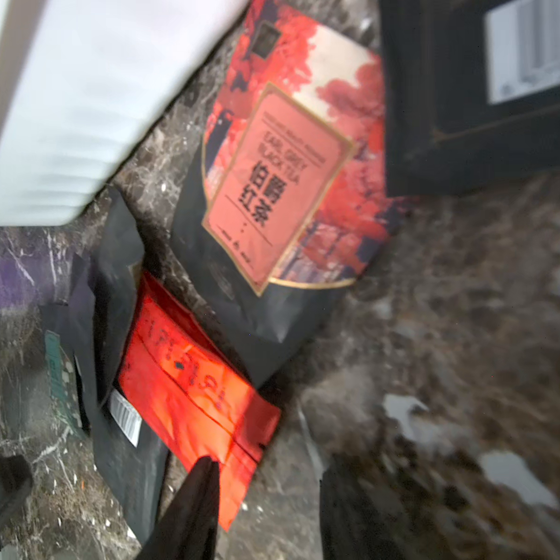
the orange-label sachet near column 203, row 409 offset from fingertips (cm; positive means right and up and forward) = -2.3, +0.0, +2.0
